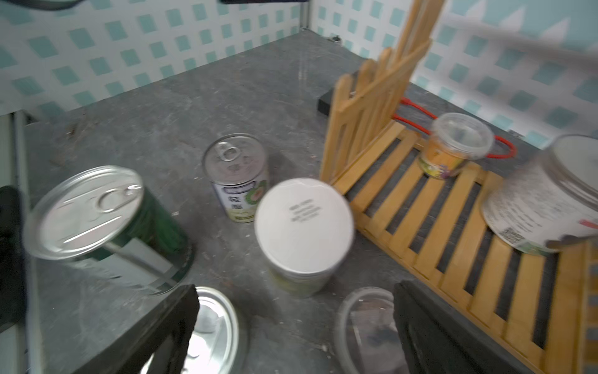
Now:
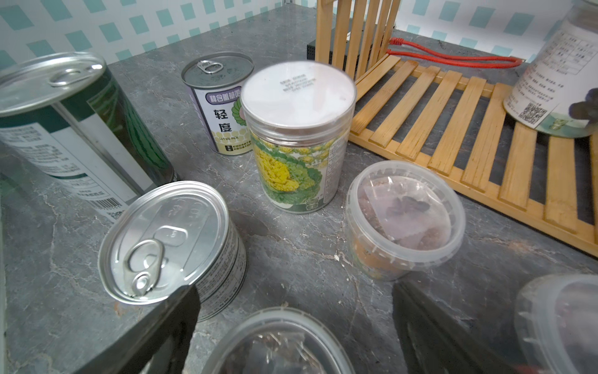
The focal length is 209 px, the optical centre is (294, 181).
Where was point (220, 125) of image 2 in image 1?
[233, 205]
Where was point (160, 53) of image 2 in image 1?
[177, 83]
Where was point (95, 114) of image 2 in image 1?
[134, 238]
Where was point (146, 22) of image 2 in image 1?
[164, 48]
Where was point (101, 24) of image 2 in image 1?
[122, 50]
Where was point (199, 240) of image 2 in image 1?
[214, 350]
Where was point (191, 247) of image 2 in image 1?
[208, 358]
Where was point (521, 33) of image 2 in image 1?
[523, 110]
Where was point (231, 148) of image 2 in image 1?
[240, 218]
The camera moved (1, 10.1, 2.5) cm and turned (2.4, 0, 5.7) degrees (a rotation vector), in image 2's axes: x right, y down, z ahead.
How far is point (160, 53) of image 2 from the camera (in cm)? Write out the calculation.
In image 1: (177, 83)
Lens distortion: small, but non-square pixels can throw off triangulation
Depth by eye ≈ 45.9 cm
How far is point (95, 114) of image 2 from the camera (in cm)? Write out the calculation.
In image 1: (134, 238)
Lens distortion: small
Corrected for the turn = (134, 238) rotated by (-2.4, 0, -5.7) degrees = (139, 263)
Disparity in y = 263 − 114 = 149 px
Pixels from centre = 263 − 181 = 82 px
Depth = (focal length × move down − pixels from centre × move ahead) ÷ disparity = (209 × 10.1 − 82 × 2.5) ÷ 149 = (2110.9 − 205) ÷ 149 = 1905.9 ÷ 149 = 12.8 cm
